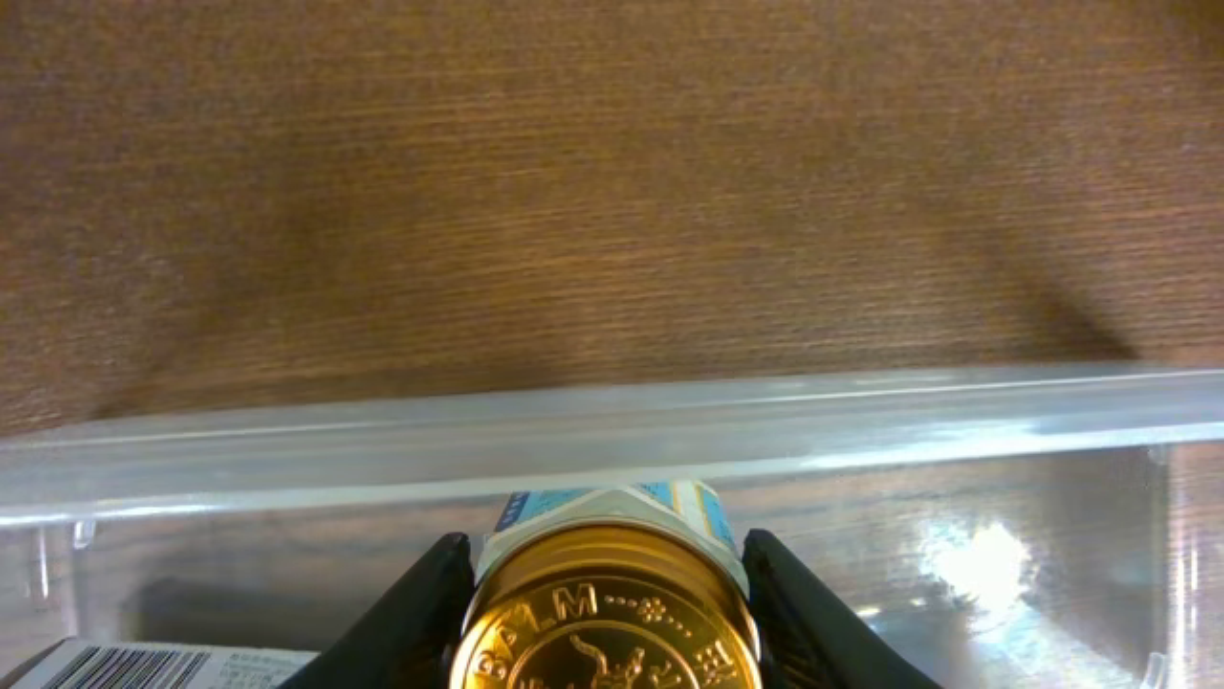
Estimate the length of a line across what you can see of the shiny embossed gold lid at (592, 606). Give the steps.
Real span ≈ 3.3 cm
Edges: (473, 606), (743, 606)
Span in the image = 743 − 473 = 270 px
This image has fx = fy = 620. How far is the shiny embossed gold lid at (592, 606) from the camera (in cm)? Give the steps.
Depth = focal length × real span ÷ span in the image = 620 × 3.3 ÷ 270 = 7.6 cm
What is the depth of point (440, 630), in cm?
7.6
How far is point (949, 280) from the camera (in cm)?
16.5
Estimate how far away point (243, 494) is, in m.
0.149
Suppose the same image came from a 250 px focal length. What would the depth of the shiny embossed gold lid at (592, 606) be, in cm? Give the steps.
Depth = focal length × real span ÷ span in the image = 250 × 3.3 ÷ 270 = 3.1 cm
